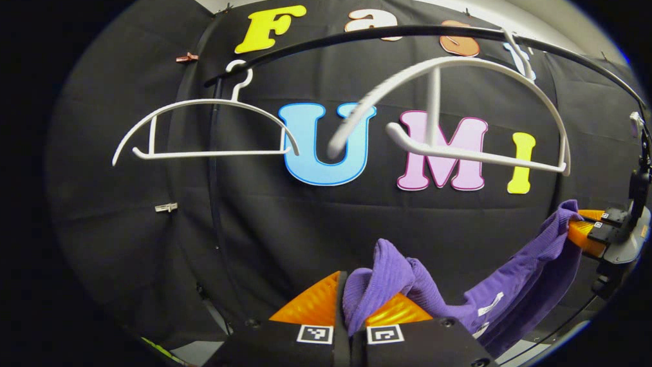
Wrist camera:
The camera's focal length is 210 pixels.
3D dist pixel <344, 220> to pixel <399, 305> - 52.9 cm
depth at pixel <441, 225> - 58.0 cm
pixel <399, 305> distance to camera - 8.7 cm
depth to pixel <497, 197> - 53.3 cm
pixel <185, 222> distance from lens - 71.8 cm
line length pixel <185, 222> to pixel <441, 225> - 98.3 cm
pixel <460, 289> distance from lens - 58.5 cm
